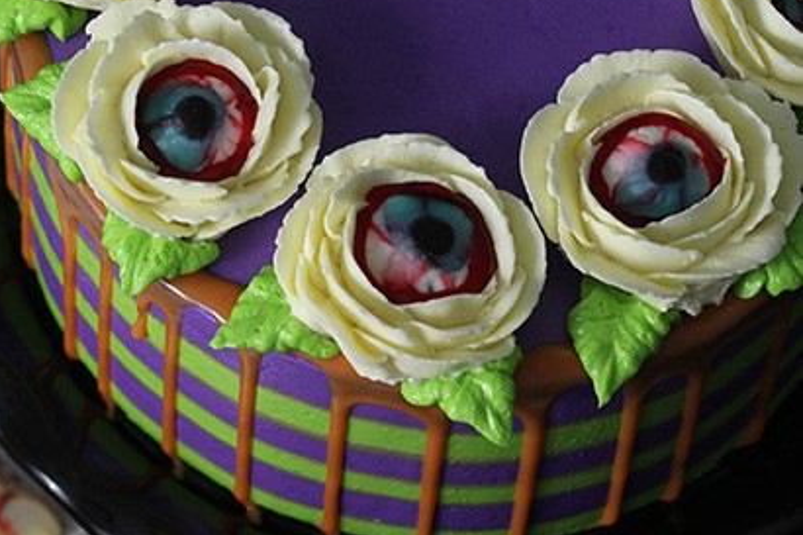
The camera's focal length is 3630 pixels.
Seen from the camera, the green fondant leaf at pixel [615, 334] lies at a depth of 32 inches.
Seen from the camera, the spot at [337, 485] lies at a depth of 34 inches.
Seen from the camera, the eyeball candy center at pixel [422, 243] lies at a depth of 32 inches.
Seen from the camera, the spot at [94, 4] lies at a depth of 33 inches.
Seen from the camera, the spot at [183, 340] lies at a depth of 34 inches.
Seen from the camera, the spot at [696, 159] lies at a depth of 32 inches.
